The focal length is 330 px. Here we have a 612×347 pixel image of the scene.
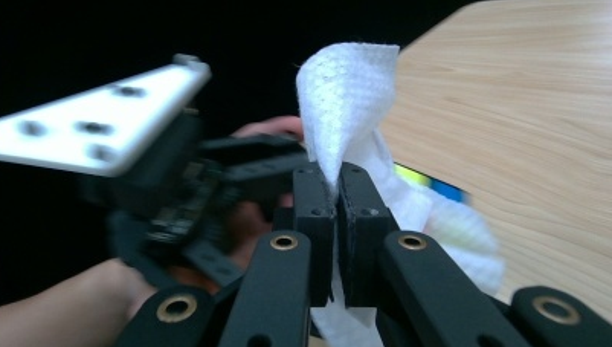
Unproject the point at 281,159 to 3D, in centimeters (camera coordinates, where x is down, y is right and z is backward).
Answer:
(-0.7, -1.3, -17.4)

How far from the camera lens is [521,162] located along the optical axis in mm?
263

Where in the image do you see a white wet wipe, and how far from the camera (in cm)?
(350, 107), 11.1 cm

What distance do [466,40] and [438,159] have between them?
9.70 inches

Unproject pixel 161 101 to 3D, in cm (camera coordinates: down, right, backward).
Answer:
(-2.7, -5.4, -12.2)

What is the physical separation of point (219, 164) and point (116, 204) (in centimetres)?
5.8

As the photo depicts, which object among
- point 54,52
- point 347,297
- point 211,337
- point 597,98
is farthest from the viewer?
point 54,52

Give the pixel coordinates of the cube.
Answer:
[428, 184]

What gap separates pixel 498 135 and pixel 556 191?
0.08 metres

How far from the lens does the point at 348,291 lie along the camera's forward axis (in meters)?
0.08

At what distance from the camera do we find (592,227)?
0.672ft

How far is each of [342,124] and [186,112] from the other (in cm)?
7.3

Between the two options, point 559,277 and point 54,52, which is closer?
point 559,277

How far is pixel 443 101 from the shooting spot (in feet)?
1.22

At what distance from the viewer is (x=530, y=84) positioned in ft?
1.08

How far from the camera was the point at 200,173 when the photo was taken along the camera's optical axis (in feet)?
0.53

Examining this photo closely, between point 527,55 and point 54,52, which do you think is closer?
point 527,55

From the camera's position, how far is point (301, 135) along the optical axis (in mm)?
187

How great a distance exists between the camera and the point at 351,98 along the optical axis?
0.366 ft
